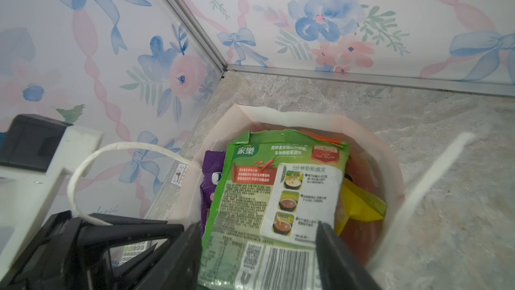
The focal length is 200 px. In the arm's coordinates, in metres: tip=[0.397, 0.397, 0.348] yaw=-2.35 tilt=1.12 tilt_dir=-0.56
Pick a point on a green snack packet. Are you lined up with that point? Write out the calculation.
Green snack packet: at (277, 193)
Going straight down, the gripper lands at: (333, 258)
Error right in the picture ~ -0.018 m
Error up in the picture ~ 0.043 m
Picture right, in the arm's axes = (cos(yaw), sin(yaw)) = (cos(-2.35), sin(-2.35)) = (-0.703, -0.711)
Picture up, in the arm's axes = (-sin(yaw), cos(yaw)) = (0.711, -0.703)
Move = error right * picture right + error up * picture up = -0.018 * (-0.703, -0.711) + 0.043 * (0.711, -0.703) = (0.043, -0.017) m
Target = tip + move = (0.397, 0.397) + (0.043, -0.017) = (0.440, 0.380) m
Length of the move = sqrt(0.043**2 + (-0.017)**2) = 0.046 m
Lined up (within 0.02 m)? 0.046 >= 0.02, so no
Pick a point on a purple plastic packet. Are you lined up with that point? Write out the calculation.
Purple plastic packet: at (213, 161)
Going straight down, the gripper lands at: (333, 258)
Error right in the picture ~ -0.082 m
Error up in the picture ~ 0.077 m
Picture right, in the arm's axes = (cos(yaw), sin(yaw)) = (cos(-2.35), sin(-2.35)) = (-0.703, -0.711)
Picture up, in the arm's axes = (-sin(yaw), cos(yaw)) = (0.711, -0.703)
Move = error right * picture right + error up * picture up = -0.082 * (-0.703, -0.711) + 0.077 * (0.711, -0.703) = (0.112, 0.004) m
Target = tip + move = (0.397, 0.397) + (0.112, 0.004) = (0.509, 0.401) m
Length of the move = sqrt(0.112**2 + 0.004**2) = 0.112 m
Lined up (within 0.02 m)? 0.112 >= 0.02, so no
